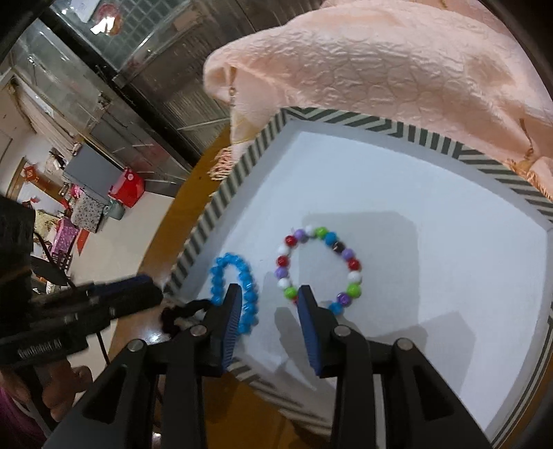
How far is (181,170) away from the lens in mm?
1341

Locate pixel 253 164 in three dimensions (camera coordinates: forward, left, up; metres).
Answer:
(0.200, 0.014, 0.070)

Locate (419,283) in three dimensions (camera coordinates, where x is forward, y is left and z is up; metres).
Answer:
(0.119, -0.108, -0.034)

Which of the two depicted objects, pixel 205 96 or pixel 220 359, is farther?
pixel 205 96

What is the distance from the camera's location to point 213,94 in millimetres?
231

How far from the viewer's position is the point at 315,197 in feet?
0.59

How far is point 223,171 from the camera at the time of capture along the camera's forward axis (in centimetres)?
26.0

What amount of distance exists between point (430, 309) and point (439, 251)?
0.04 meters

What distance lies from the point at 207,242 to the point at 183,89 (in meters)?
0.84

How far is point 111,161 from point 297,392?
3007 millimetres

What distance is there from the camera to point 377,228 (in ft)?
0.48

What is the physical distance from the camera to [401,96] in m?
0.14

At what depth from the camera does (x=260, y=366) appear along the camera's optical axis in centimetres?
14.4

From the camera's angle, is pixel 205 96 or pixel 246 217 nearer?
pixel 246 217

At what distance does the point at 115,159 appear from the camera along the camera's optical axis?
205.7 cm

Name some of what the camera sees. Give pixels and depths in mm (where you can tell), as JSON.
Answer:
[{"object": "multicolour bead bracelet", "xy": [320, 268]}, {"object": "blue bead bracelet", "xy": [249, 297]}, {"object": "striped-rim tray", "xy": [346, 119], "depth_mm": 166}]

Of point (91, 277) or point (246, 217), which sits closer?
point (246, 217)

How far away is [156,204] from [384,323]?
215.4 centimetres
